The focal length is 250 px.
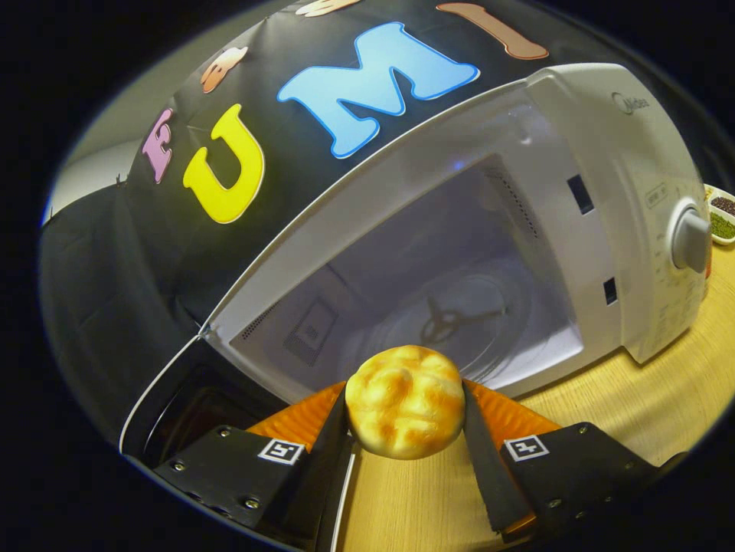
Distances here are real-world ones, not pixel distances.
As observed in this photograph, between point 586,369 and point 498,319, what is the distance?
0.113m

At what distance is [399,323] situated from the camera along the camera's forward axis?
0.349 meters

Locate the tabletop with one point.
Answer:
(674,399)

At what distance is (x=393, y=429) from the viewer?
0.093 metres

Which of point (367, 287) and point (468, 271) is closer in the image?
point (468, 271)

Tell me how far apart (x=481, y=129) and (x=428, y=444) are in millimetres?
164

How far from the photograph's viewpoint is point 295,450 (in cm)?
6.2

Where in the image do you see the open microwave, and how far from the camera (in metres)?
[444,252], 0.346 metres

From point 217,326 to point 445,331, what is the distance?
240 mm

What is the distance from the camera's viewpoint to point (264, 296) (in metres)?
0.164

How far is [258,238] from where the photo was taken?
1.885 feet

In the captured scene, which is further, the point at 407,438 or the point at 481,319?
the point at 481,319

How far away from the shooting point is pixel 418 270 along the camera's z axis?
371 millimetres

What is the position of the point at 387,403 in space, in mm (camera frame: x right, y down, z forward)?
(7, 67, 102)

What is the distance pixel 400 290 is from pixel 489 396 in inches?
11.60

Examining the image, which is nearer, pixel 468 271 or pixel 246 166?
pixel 468 271

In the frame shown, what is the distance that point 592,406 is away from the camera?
0.337 feet

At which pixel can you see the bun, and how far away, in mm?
(404,400), 103 mm

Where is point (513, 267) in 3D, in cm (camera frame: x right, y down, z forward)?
(17.4, -1.3, 26.6)

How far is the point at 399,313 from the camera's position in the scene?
0.372 m
